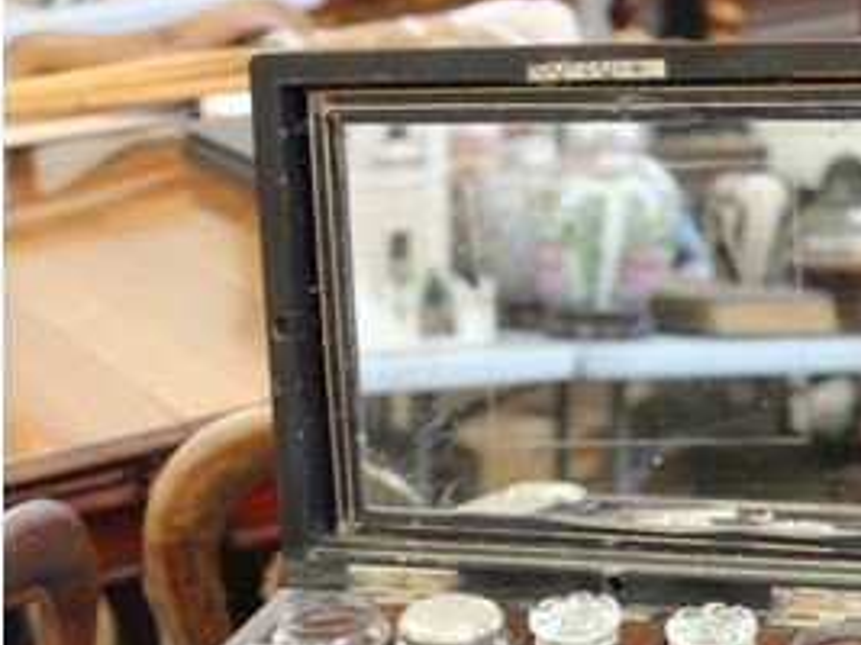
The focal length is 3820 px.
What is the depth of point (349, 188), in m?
1.57
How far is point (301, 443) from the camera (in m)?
1.60
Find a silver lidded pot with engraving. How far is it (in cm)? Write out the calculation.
Pixel: (453, 633)
Endpoints: (398, 636), (507, 630)
Size in pixels = sqrt((507 - 398)**2 + (636 - 630)**2) = 109 px
Physical size ~ 4.5 cm
Distance = focal length * physical size / size in pixels = 3820 * 4.5 / 109 = 157.7 cm
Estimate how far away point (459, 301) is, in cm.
168.8
